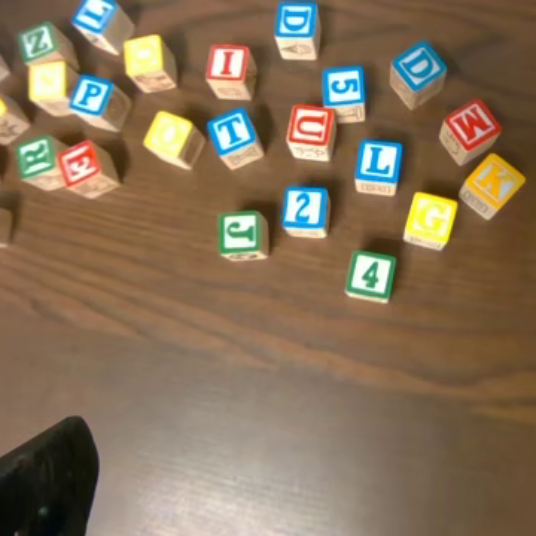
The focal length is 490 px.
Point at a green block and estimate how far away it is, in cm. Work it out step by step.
Pixel: (372, 265)
Endpoints: (348, 272), (392, 280)
Apparent size = √((392 − 348)² + (280 − 272)²) = 45 px
Real size ≈ 3.0 cm
Depth = focal length × real size / apparent size = 490 × 3.0 / 45 = 32.7 cm
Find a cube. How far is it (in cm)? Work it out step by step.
Pixel: (233, 134)
Endpoints: (224, 113), (245, 164)
Apparent size = √((245 − 224)² + (164 − 113)²) = 55 px
Real size ≈ 4.0 cm
Depth = focal length × real size / apparent size = 490 × 4.0 / 55 = 35.6 cm
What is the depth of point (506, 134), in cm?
36.8
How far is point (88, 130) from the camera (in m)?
0.405
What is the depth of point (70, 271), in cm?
38.7
